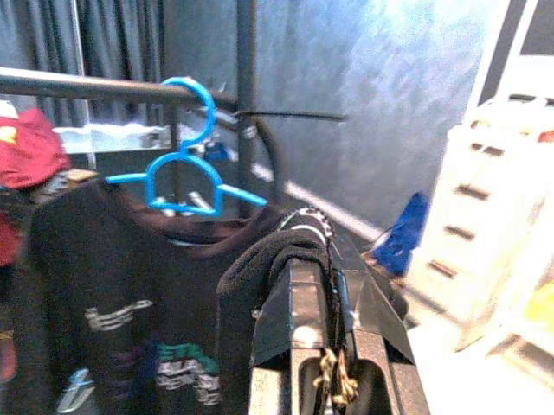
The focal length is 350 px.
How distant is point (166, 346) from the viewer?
396 millimetres

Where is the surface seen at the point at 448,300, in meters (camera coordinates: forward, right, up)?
(1.122, 0.557, -0.311)

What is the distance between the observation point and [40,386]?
0.386m

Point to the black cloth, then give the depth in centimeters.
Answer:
(277, 259), 9.1 centimeters

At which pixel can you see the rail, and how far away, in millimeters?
(78, 86), 286 millimeters

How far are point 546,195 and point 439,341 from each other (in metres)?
0.576

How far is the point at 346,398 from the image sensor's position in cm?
6.2

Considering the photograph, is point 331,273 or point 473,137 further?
point 473,137

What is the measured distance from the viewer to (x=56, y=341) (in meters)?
0.397

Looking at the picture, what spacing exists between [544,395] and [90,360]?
4.141 feet

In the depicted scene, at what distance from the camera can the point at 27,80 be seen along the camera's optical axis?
0.872ft

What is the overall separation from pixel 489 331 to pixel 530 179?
0.492 m

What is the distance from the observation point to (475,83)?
138.6 centimetres

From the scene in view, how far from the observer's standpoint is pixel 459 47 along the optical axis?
1.403m

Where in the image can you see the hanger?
(187,163)

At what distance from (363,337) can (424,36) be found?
5.734 feet

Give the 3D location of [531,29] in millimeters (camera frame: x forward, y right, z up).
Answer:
(1231, 908, 625)

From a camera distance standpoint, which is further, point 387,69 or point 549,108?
point 387,69

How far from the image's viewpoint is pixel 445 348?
1.165m

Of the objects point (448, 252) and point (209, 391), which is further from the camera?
point (448, 252)
